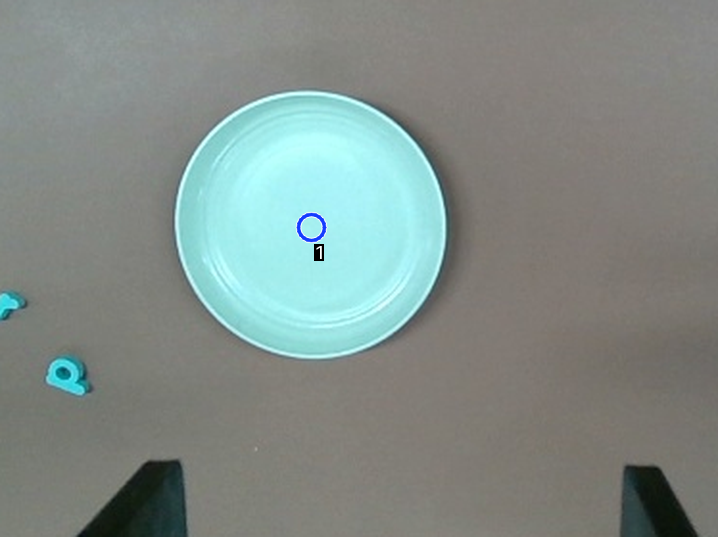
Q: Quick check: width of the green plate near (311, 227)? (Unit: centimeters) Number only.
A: 19.8
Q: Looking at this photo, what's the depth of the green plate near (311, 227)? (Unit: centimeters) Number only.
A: 56.3
